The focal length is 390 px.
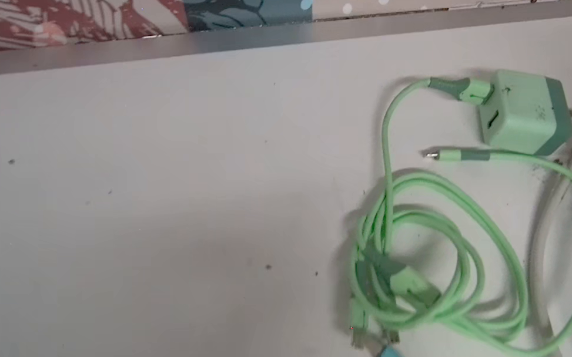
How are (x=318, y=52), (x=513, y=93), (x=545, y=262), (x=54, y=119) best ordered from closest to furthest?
(x=545, y=262), (x=513, y=93), (x=54, y=119), (x=318, y=52)

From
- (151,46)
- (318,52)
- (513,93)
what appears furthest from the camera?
(151,46)

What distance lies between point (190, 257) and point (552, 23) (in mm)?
308

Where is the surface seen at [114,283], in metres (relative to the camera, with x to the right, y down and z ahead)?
(-0.078, 0.047, 0.197)

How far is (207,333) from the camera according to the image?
184 mm

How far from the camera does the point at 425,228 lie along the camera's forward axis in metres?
0.209

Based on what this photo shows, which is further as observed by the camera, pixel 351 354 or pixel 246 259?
pixel 246 259

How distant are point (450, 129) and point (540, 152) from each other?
5.8cm

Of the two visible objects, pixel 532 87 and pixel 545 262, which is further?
pixel 532 87

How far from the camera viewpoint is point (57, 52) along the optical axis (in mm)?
292

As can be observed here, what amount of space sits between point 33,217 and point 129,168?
47 mm

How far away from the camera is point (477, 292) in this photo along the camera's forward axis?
17.8cm

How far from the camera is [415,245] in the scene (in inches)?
8.05

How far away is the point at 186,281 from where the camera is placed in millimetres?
197

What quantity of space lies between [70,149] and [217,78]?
87mm

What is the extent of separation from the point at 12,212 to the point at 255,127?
4.89 inches

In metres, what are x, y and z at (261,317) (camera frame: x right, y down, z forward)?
(-0.011, 0.062, 0.187)

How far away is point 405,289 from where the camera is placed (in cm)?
17.8

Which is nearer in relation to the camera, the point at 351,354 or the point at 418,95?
the point at 351,354

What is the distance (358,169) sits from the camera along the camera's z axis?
22.8 centimetres

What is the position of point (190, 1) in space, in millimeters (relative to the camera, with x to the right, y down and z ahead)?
(-60, -107, 296)

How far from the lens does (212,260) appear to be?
0.663 ft

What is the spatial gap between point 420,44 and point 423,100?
0.047 m
